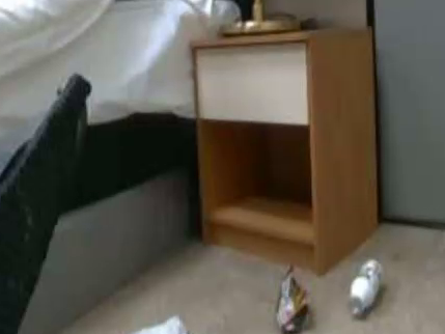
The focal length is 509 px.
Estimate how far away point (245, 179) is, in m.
1.52
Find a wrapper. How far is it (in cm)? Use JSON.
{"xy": [293, 302], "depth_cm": 99.9}
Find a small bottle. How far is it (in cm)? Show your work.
Pixel: (364, 289)
Edge pixels: (353, 314), (378, 263)
Size in pixels = sqrt((378 - 353)^2 + (314 - 263)^2) = 57 px
Actual size: about 10.8 cm
Distance from the camera = focal length * actual size / size in pixels = 509 * 10.8 / 57 = 96.4 cm
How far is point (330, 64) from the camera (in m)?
1.21
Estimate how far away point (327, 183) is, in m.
1.21
